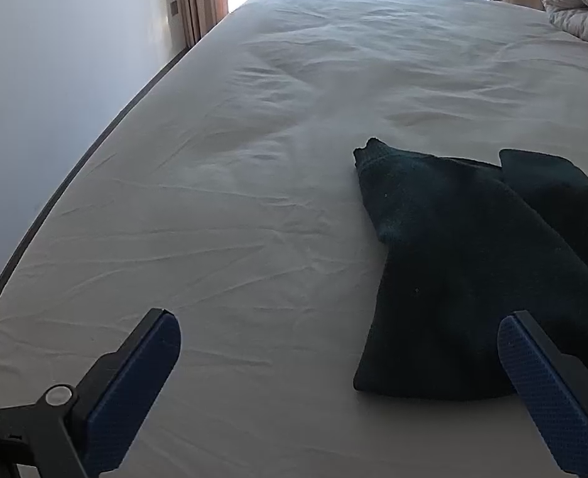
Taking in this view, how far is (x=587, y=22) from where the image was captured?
0.871 meters

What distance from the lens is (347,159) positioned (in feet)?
1.173

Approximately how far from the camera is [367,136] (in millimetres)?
390

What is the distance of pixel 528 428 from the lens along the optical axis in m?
0.179

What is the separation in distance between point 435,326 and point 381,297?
4.0 cm

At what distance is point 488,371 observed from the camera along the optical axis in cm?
19.9

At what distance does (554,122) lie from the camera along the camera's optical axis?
1.423 ft

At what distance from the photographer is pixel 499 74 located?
54.4 cm

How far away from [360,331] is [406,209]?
112mm

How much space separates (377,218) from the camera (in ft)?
0.968

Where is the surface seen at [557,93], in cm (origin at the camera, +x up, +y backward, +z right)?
(24.2, -50.8, 44.2)

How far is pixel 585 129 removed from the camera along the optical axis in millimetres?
425

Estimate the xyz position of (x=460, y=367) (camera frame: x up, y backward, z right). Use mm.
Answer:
(-78, -205, 96)

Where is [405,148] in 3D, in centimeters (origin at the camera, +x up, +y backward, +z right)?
(9.1, -37.3, 11.2)

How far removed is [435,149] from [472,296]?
0.631ft
